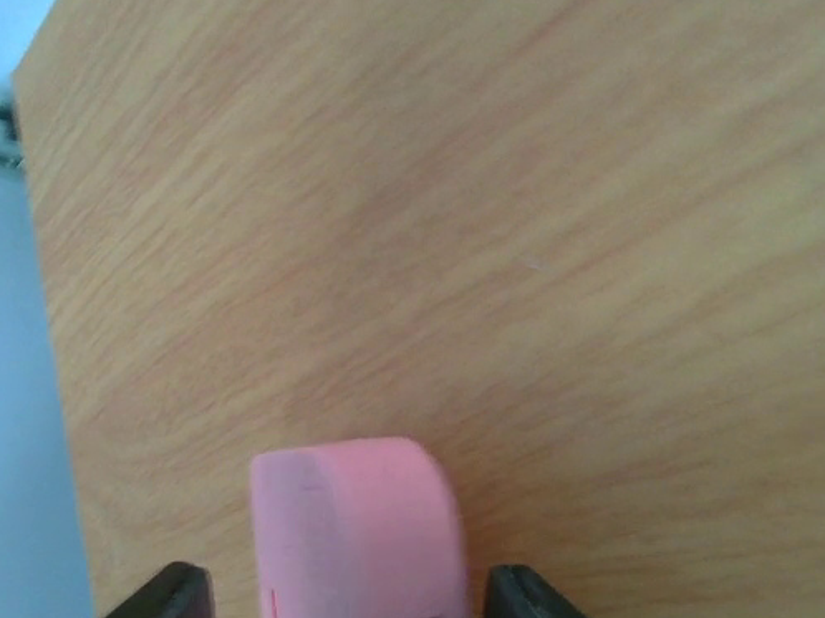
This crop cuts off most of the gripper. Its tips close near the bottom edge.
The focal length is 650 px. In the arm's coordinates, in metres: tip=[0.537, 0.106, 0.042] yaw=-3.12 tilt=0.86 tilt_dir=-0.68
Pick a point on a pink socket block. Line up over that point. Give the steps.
Pink socket block: at (363, 590)
Spot straight below the gripper: (448, 569)
Offset right in the image ~ 0.008 m, after correcting for the viewing angle (in raw pixels, the point is left of the landing spot)
Offset up in the image ~ 0.004 m
Image right, in the arm's axes = (cos(yaw), sin(yaw)) = (cos(-3.12), sin(-3.12)) = (-1.000, -0.022)
Image up, in the arm's axes = (-sin(yaw), cos(yaw)) = (0.022, -1.000)
Move = offset right * image right + offset up * image up = 0.008 * (-1.000, -0.022) + 0.004 * (0.022, -1.000) = (-0.008, -0.004) m
Target = tip + move = (0.537, 0.106) + (-0.008, -0.004) = (0.529, 0.102) m
Length of the move = sqrt((-0.008)**2 + (-0.004)**2) = 0.009 m
Lined up to begin with (within 0.02 m)? 0.009 < 0.02, so yes
